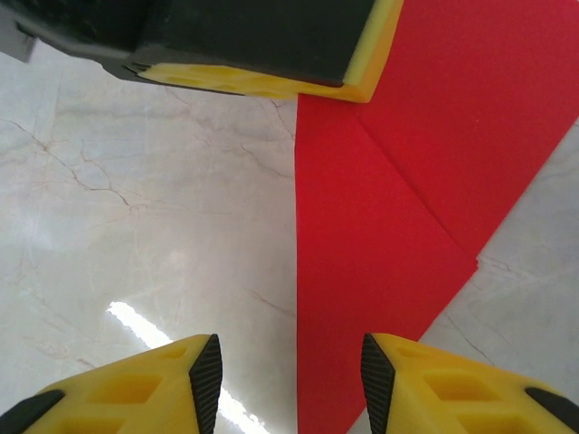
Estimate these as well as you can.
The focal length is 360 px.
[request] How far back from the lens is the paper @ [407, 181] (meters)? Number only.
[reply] 0.128
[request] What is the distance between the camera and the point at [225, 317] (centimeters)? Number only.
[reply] 13.7
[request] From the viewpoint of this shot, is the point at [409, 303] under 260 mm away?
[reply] Yes.
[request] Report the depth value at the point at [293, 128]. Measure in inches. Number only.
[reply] 5.8
